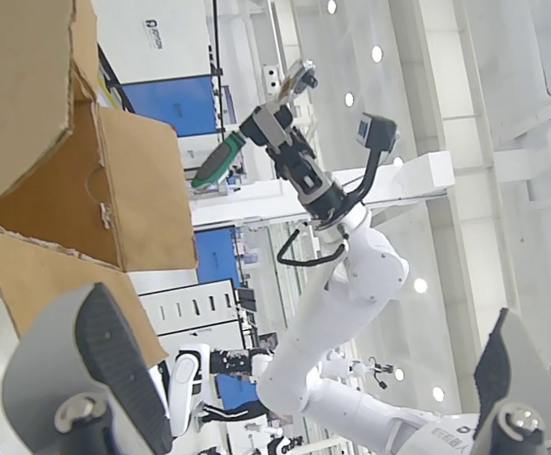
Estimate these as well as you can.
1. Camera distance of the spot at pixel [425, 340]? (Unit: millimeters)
5648 millimeters or so.
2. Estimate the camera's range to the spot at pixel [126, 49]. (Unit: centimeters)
Looks like 367.0 centimeters.
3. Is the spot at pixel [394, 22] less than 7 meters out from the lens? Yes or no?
Yes.
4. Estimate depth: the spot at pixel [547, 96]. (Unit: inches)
Its depth is about 167.5 inches.
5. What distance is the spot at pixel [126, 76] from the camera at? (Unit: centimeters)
About 405.1 centimeters.
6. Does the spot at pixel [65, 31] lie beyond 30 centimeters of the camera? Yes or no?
No.
